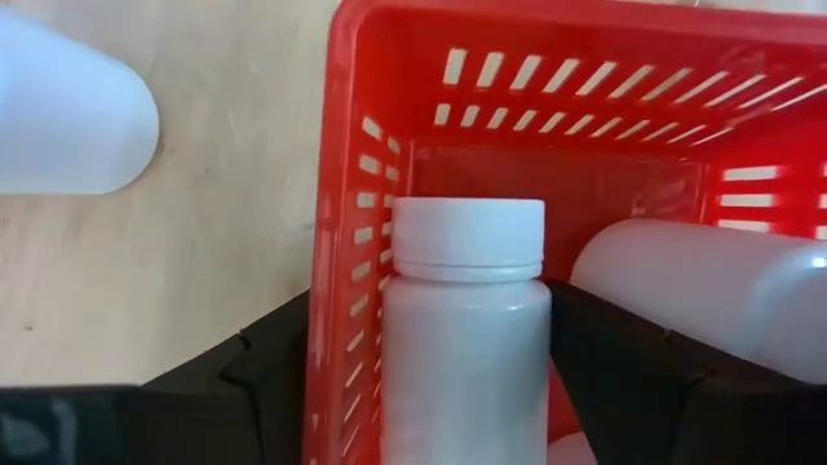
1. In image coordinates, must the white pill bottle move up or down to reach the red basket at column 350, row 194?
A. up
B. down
A
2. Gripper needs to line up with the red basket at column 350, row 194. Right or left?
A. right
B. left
B
